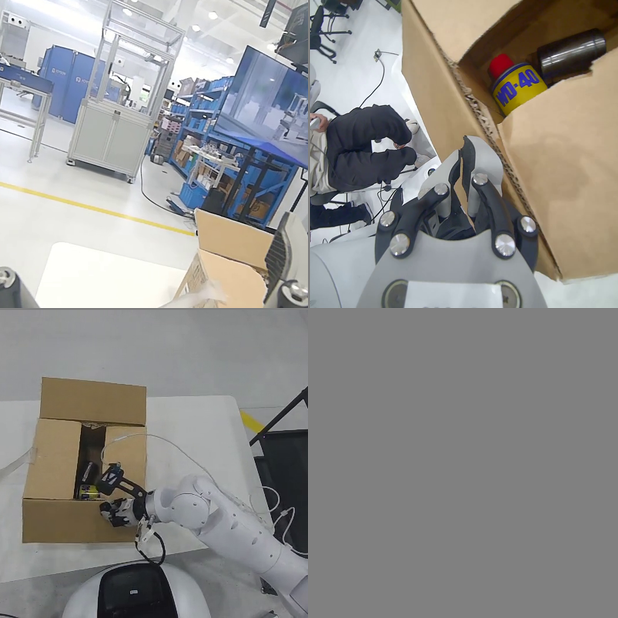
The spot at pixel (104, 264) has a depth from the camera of 0.57 m.
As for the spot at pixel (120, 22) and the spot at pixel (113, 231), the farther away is the spot at pixel (120, 22).
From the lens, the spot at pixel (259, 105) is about 2.78 m away.
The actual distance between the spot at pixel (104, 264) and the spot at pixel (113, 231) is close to 1.61 m.
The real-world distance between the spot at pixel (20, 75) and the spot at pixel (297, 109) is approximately 3.00 m.
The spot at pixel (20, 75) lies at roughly 3.05 m from the camera.
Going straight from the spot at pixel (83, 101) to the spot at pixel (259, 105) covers 2.04 m.
